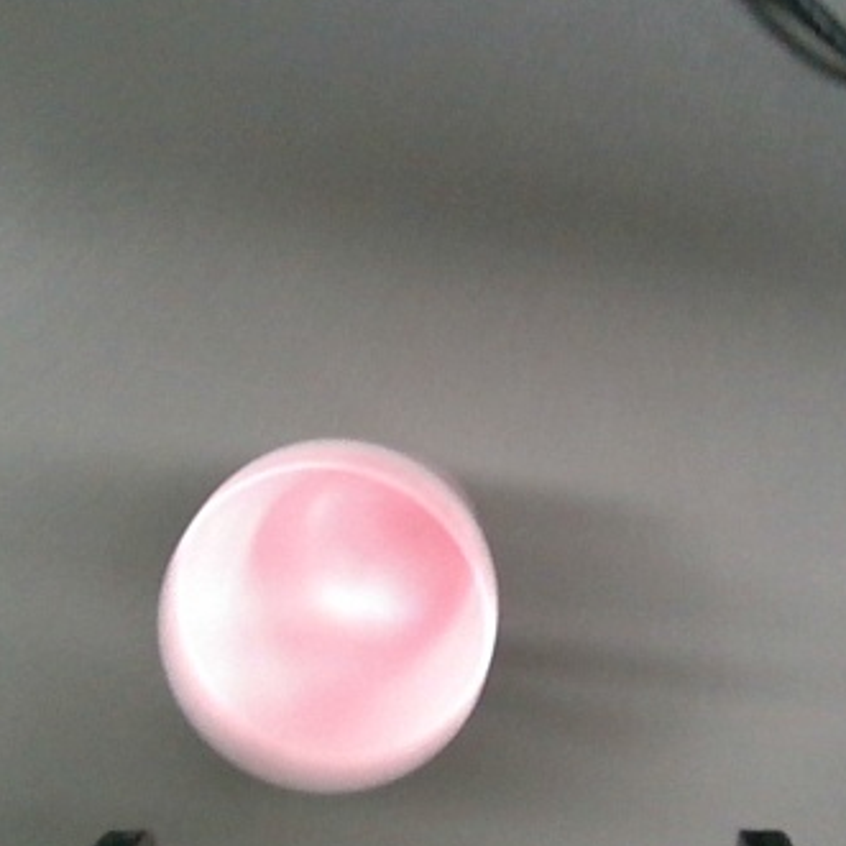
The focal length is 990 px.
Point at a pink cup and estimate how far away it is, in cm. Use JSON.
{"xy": [379, 550], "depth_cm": 28.3}
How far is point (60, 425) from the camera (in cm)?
31.1
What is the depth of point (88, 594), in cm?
31.8
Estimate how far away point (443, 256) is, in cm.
29.9
